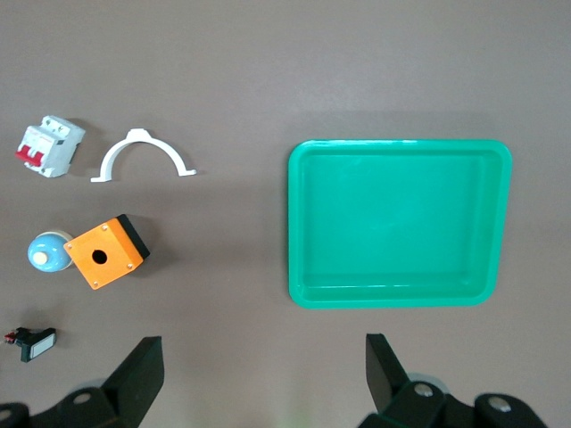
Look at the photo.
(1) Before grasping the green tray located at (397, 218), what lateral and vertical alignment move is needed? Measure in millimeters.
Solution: 189 millimetres right and 9 millimetres up in the tool frame.
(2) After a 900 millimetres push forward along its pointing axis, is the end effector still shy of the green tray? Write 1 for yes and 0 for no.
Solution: 0
